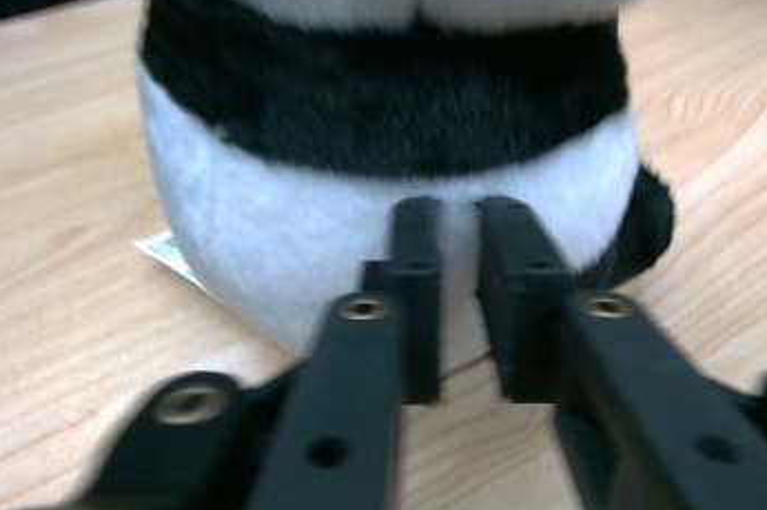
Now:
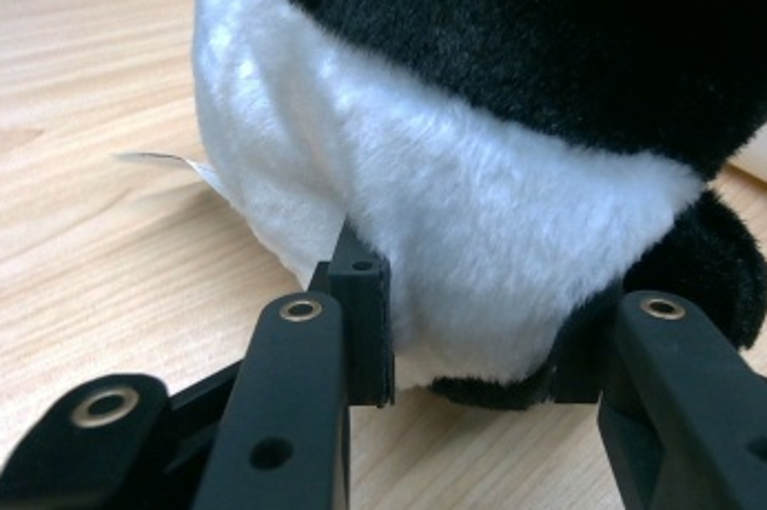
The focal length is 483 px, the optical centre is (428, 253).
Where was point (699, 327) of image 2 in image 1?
on the gripper
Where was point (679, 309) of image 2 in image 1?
on the gripper
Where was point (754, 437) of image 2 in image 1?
on the gripper
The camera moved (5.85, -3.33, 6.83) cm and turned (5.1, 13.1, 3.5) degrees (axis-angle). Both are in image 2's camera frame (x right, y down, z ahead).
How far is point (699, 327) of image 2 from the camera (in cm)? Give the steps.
Same point in image 1: it moves with the camera, so can't triangulate
Estimated depth: about 7.4 cm
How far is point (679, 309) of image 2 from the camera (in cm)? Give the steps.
Same point in image 1: it moves with the camera, so can't triangulate
Estimated depth: about 7.8 cm
